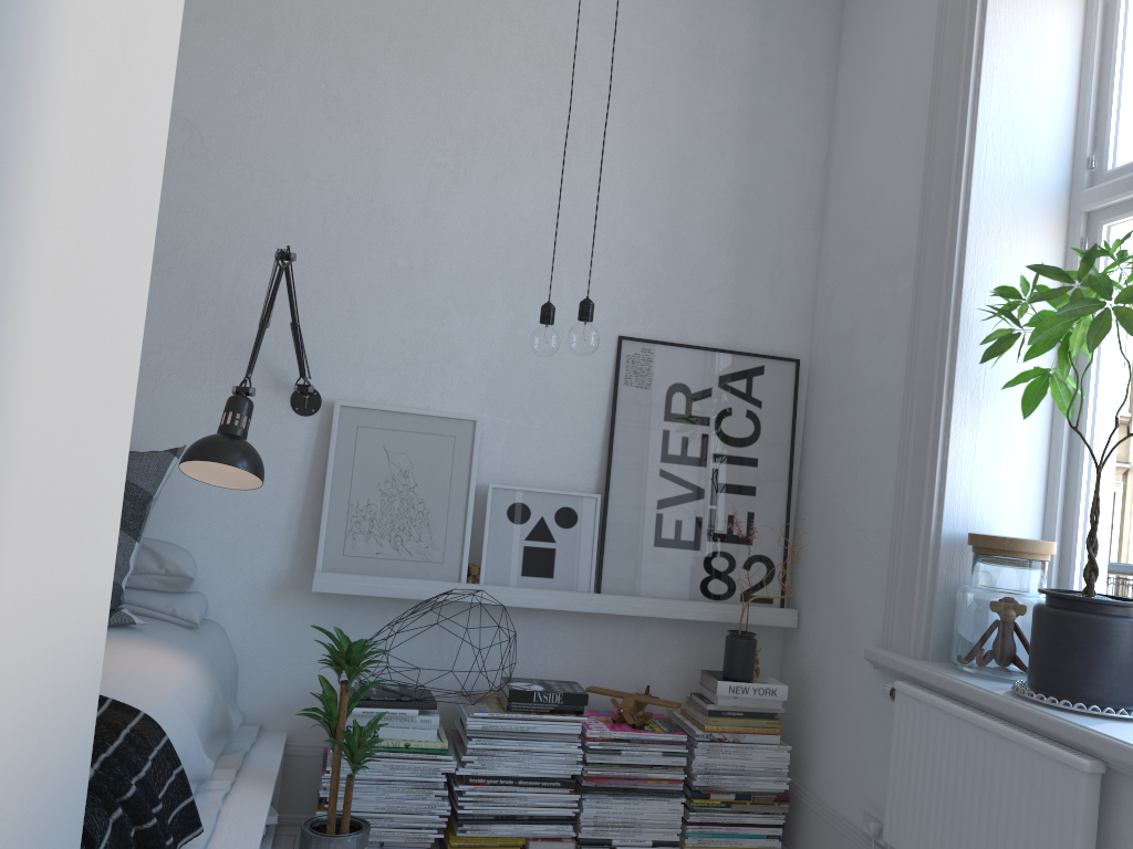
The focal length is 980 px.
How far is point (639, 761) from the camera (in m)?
2.977
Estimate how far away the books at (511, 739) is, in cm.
291.6
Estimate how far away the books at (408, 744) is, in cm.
281.9
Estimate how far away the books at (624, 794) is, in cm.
297.3
